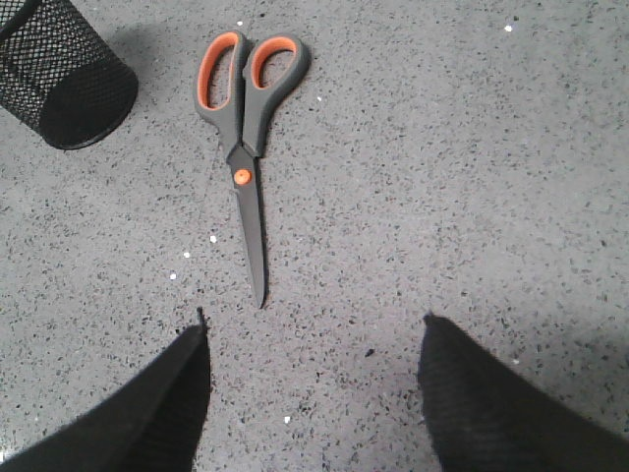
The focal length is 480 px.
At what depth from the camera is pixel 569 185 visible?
24.0 cm

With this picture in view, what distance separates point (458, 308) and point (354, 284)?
5.2 centimetres

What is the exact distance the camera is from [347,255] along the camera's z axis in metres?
0.26

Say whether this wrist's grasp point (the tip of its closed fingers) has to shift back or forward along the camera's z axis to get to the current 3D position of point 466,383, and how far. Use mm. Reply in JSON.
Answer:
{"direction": "back", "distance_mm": 31}

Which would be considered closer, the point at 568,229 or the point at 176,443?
the point at 176,443

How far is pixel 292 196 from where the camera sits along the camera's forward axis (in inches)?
11.05

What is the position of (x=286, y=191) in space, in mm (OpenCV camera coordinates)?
(-19, -20, 283)

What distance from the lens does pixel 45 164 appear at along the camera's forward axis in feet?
1.14

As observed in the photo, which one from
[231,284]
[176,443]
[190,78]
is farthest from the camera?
[190,78]

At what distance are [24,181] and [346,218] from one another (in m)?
0.24

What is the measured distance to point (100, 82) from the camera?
329mm

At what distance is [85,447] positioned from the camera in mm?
67

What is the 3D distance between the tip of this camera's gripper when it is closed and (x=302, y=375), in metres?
0.12

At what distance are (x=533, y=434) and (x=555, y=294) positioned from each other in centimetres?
17.1

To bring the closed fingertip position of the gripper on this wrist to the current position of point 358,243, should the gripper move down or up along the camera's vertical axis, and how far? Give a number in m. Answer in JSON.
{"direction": "up", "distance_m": 0.022}

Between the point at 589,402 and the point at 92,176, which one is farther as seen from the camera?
the point at 92,176

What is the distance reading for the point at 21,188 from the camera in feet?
1.13

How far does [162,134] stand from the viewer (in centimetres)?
33.0

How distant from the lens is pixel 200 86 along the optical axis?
326mm

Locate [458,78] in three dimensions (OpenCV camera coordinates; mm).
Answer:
(83, -87, 286)

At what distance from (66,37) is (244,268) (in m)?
0.18

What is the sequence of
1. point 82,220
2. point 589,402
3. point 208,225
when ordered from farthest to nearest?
point 82,220 > point 208,225 > point 589,402

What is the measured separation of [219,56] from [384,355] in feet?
0.79

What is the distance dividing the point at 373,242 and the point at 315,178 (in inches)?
2.17

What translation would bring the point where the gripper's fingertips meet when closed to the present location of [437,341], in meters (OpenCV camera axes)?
(0.024, -0.008, -0.017)

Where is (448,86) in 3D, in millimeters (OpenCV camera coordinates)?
(77, -82, 285)

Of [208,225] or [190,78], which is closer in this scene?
[208,225]
